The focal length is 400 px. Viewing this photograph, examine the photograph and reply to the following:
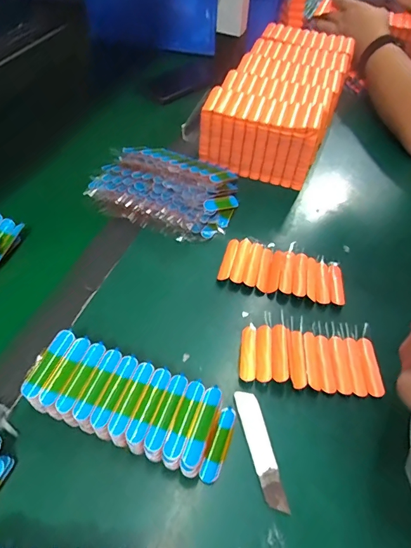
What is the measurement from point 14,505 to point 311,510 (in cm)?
23.2

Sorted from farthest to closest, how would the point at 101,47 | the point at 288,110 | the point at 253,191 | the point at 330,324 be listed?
the point at 101,47 → the point at 253,191 → the point at 288,110 → the point at 330,324

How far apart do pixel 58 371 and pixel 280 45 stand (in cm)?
62.5

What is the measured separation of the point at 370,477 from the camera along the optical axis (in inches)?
13.35

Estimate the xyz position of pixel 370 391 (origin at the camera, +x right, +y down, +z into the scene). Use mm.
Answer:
(158, 112, 384)

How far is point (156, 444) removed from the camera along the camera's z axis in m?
0.306

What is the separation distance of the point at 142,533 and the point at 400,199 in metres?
0.537

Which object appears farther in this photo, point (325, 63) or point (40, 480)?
point (325, 63)

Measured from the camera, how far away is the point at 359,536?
1.014 feet

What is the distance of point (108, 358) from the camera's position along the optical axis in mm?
345

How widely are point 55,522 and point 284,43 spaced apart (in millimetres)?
735

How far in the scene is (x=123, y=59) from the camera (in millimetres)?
866

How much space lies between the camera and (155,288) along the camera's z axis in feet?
1.492

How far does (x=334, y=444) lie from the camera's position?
0.355 metres

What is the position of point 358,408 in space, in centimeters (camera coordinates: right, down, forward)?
(14.3, 12.7, 37.5)

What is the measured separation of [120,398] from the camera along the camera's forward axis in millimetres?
323

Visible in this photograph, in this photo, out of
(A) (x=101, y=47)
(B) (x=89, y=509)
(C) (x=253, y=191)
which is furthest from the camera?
(A) (x=101, y=47)

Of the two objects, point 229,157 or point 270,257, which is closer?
point 270,257

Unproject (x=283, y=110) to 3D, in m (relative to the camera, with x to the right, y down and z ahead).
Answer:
(0.105, -0.221, 0.538)

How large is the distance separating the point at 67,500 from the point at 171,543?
87mm

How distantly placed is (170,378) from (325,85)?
49.8 cm

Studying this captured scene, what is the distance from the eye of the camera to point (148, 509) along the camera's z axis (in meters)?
0.311

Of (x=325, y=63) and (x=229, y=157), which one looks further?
(x=325, y=63)
